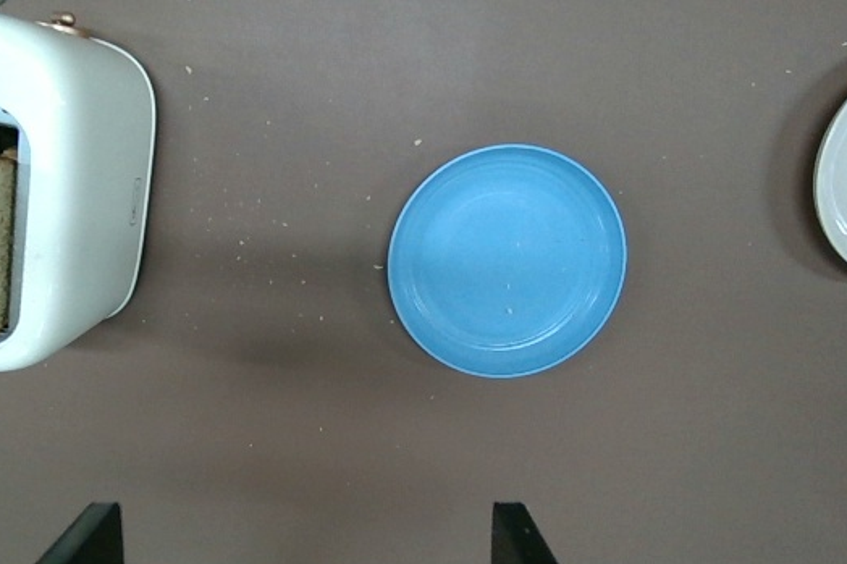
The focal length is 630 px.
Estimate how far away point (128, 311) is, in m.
0.56
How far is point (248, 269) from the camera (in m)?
0.55
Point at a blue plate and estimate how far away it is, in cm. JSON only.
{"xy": [508, 260], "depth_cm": 53.8}
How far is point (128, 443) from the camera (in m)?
0.59
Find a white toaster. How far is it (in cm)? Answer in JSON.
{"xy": [70, 144], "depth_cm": 37.4}
